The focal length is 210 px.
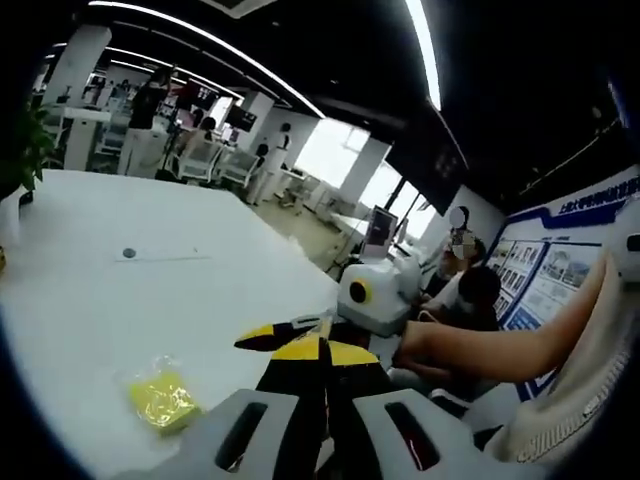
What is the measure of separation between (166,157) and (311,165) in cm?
381.4

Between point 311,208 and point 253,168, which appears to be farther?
point 311,208

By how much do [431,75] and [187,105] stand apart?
3.240 m

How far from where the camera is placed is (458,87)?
5.447ft

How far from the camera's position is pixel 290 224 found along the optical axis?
388.6 cm

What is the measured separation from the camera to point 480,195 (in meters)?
3.610

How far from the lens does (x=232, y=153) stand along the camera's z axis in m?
2.827

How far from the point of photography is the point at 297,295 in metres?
0.637

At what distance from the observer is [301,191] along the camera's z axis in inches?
189.91

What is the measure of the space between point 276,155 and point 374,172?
2.591 metres

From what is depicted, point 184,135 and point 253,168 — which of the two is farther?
point 253,168

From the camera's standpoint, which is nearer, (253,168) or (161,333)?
(161,333)

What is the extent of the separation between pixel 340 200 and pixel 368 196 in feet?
2.239

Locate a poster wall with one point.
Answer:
(560, 280)

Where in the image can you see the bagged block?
(160, 400)

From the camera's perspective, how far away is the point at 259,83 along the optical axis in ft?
14.695

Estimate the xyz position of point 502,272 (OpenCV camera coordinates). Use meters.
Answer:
(2.721, 0.481, 2.355)

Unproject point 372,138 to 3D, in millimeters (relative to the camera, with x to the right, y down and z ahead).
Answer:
(1237, -2623, 4887)

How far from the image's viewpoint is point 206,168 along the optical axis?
2328mm
